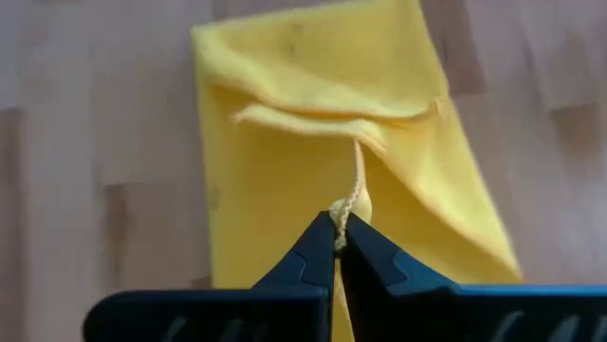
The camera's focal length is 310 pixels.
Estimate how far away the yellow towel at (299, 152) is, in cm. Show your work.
True span ≈ 17.3 cm
Edges: (205, 160), (465, 139)
Span in pixels = √((465 - 205)² + (160 - 139)²) = 261 px
Depth = focal length × true span / span in pixels = 310 × 17.3 / 261 = 20.5 cm
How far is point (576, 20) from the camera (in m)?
0.237
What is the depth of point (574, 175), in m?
0.216
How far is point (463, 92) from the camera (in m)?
0.217
